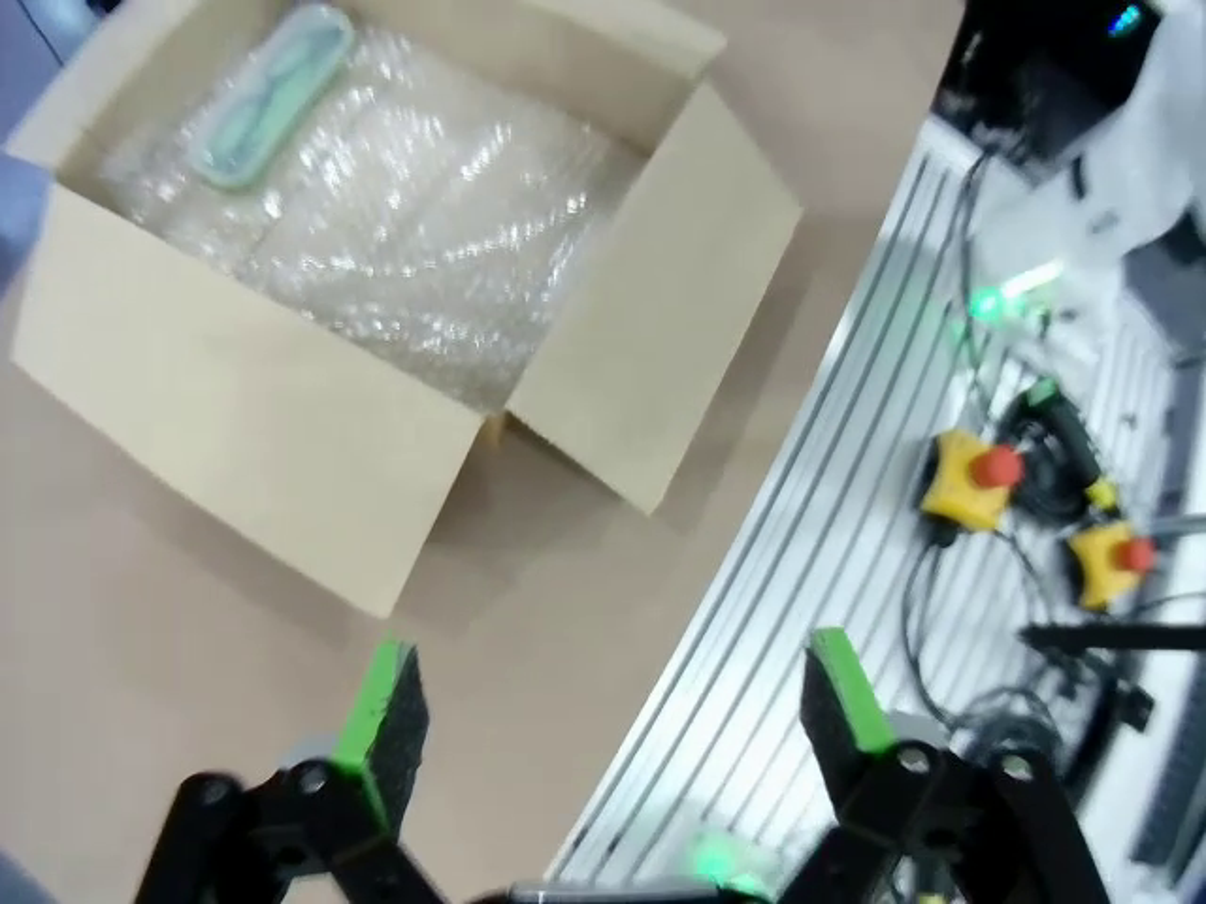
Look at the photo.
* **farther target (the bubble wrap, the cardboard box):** bubble wrap
